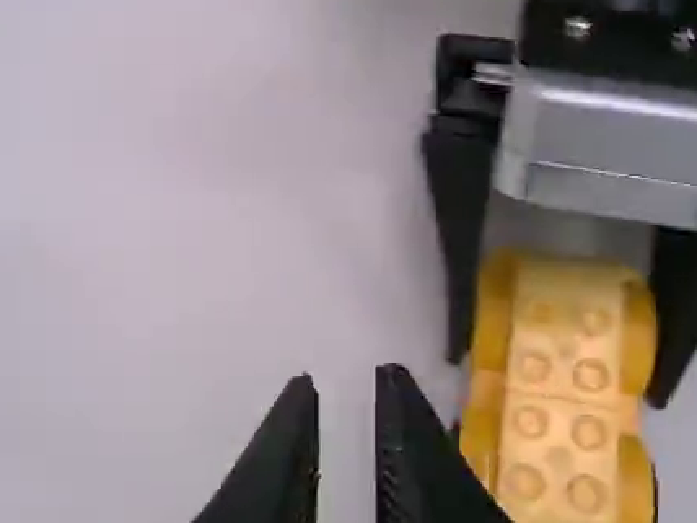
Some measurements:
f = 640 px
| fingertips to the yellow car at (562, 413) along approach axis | 2.4 inches |
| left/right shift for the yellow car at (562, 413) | 2.4 inches right |
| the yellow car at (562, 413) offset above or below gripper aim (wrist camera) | 2.7 inches down |
